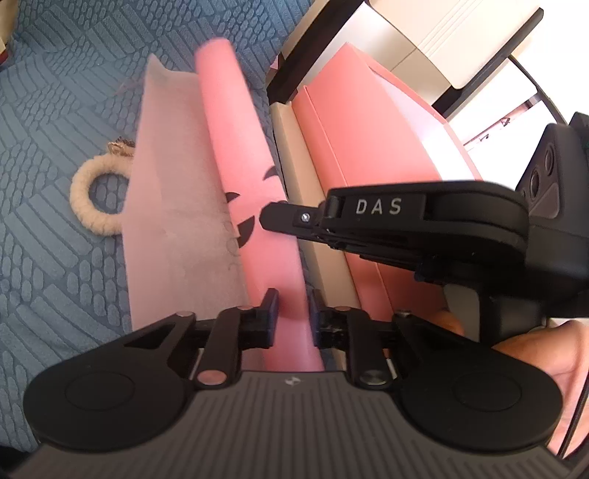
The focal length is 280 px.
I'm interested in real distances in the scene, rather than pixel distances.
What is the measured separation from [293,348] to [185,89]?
0.873 ft

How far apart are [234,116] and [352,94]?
0.16 meters

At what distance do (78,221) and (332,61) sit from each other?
1.085 feet

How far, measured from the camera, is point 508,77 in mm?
401

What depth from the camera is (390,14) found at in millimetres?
275

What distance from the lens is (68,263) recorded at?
13.2 centimetres

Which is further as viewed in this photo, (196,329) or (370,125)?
(370,125)

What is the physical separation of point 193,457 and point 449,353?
2.68 inches

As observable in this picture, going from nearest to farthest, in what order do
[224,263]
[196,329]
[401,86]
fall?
1. [196,329]
2. [224,263]
3. [401,86]

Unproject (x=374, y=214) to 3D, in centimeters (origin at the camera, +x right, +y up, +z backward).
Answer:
(2.9, 0.7, -9.7)

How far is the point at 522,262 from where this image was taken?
0.07 metres

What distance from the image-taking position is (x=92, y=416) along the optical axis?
38 mm

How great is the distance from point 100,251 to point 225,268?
0.294ft

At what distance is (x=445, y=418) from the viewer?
42mm

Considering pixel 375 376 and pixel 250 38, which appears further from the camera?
pixel 250 38

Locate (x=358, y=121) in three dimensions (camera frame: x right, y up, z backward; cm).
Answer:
(7.1, 12.3, -28.1)

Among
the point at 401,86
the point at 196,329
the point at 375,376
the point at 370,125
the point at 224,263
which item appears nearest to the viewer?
the point at 375,376

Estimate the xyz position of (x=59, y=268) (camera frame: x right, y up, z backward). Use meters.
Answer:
(-0.144, -0.021, -0.126)

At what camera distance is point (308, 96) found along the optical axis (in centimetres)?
34.2

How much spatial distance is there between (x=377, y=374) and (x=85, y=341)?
155mm

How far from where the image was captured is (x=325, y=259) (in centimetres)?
26.9

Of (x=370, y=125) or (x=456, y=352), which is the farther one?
(x=370, y=125)

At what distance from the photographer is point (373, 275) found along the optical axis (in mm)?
254
